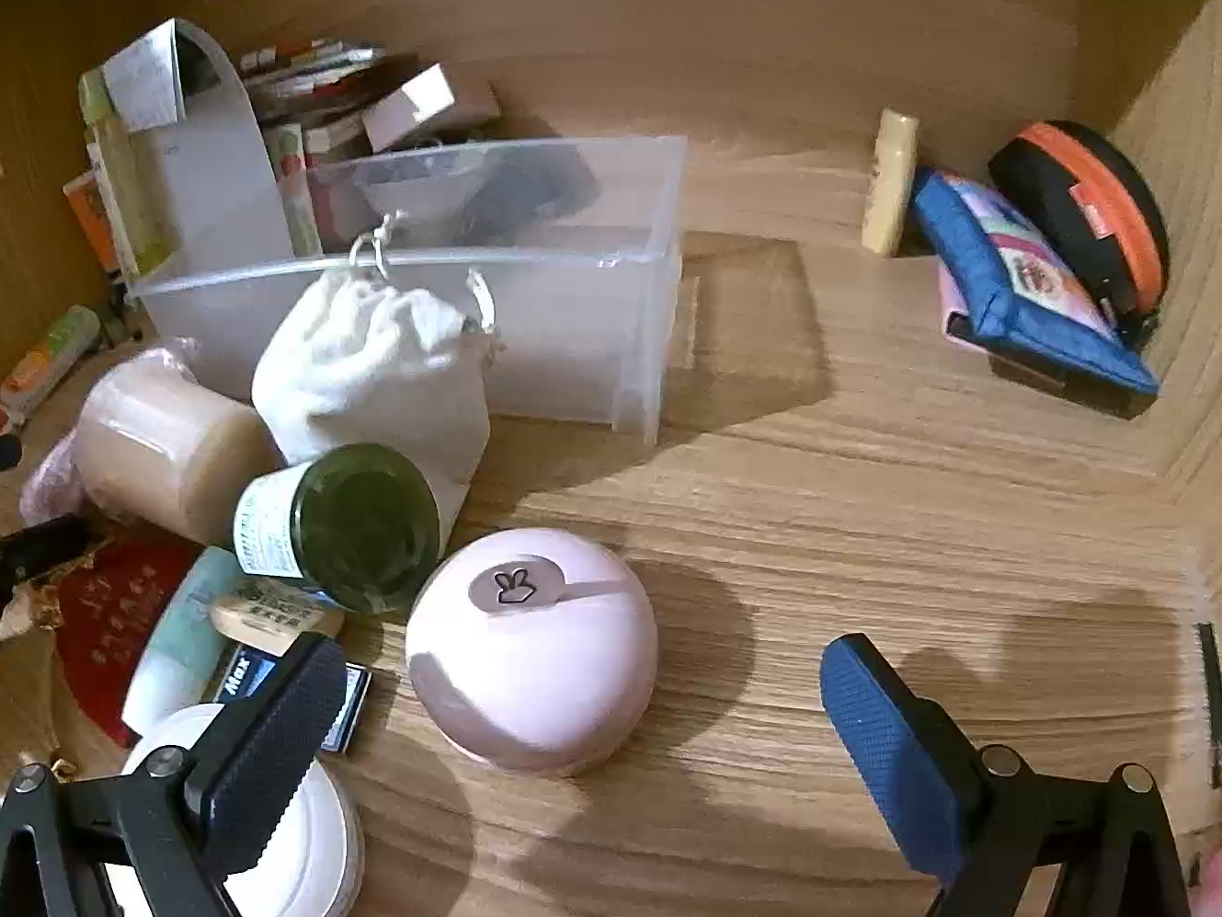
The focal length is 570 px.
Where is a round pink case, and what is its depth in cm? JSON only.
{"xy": [532, 653], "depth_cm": 11.4}
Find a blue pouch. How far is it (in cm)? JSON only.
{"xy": [1024, 294], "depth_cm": 19.3}
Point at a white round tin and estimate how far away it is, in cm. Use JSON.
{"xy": [307, 855], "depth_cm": 9.6}
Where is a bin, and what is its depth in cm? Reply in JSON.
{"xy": [592, 331], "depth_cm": 18.5}
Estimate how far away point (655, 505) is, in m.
0.19
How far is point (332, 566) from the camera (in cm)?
12.0
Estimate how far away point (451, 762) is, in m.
0.14
